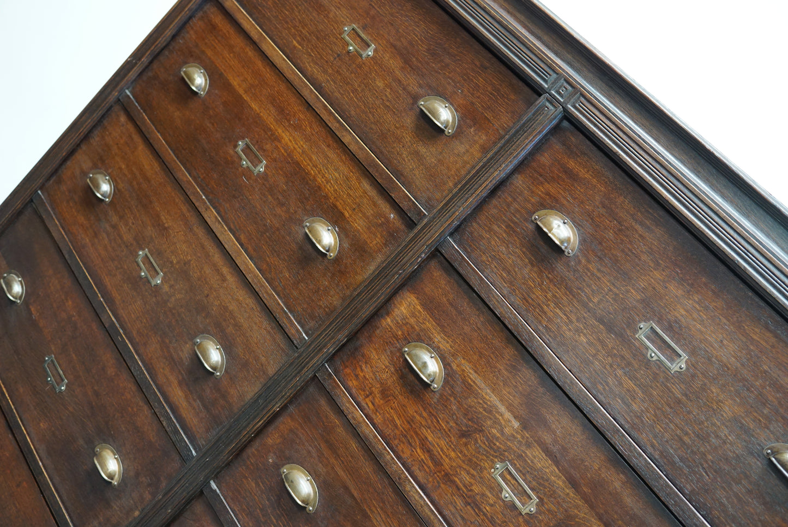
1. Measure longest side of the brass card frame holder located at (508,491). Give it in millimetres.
It's about 79 millimetres long.
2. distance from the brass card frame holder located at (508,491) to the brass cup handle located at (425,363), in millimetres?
It's about 196 millimetres.
